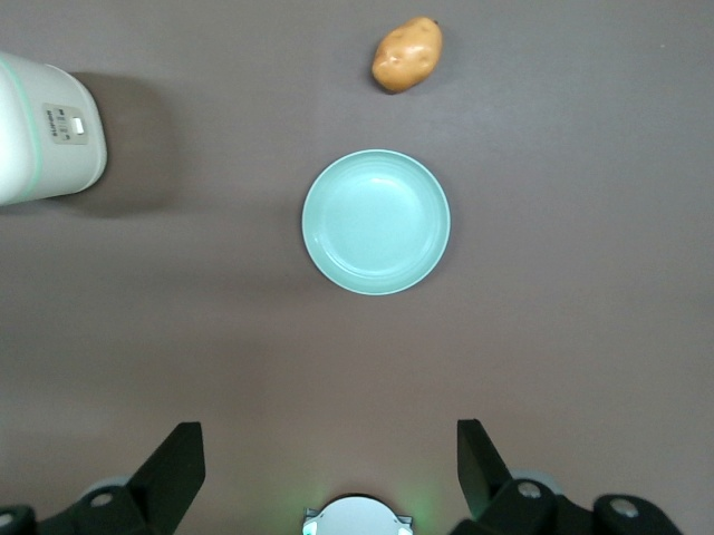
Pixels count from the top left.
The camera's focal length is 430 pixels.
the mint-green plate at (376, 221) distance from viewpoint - 59.0 cm
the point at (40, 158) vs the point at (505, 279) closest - The point at (40, 158)
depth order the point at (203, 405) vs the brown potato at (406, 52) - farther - The point at (203, 405)
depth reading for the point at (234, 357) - 66.0 cm
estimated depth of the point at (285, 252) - 61.5 cm
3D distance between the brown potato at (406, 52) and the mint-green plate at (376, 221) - 21.1 cm
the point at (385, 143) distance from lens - 57.3 cm
